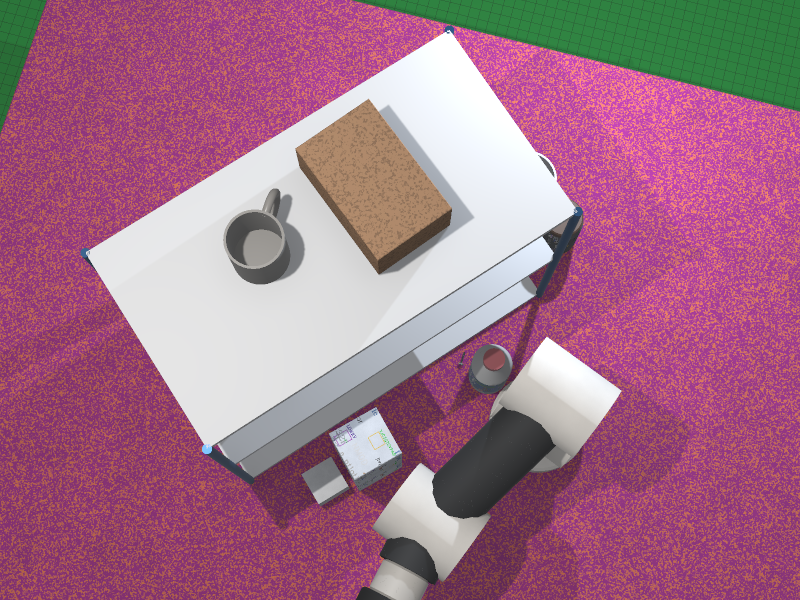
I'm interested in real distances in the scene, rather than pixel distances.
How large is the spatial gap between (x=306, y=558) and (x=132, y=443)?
304 millimetres

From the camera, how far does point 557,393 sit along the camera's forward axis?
5.358 ft

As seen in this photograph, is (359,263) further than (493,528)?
No

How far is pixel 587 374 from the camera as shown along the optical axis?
1.652m

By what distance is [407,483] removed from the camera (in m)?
1.699

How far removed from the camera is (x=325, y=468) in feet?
6.124

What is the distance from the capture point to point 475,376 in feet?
6.083

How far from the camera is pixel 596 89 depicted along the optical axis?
203.9cm

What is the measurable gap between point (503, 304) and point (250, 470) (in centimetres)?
44.2

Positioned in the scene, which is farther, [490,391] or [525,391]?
[490,391]

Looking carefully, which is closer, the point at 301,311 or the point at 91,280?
the point at 301,311

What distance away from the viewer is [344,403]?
1924 mm

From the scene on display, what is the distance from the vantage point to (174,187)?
2005mm

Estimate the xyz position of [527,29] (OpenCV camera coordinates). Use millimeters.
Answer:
(261, -553, 2703)

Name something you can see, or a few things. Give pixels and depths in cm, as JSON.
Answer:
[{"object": "box", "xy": [367, 449], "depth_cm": 171.8}, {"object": "mug", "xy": [258, 243], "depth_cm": 152.5}]

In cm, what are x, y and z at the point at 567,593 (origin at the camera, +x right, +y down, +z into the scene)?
(23.8, 41.7, 187.7)

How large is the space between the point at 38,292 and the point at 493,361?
69.3cm

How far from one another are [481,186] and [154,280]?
0.394 metres
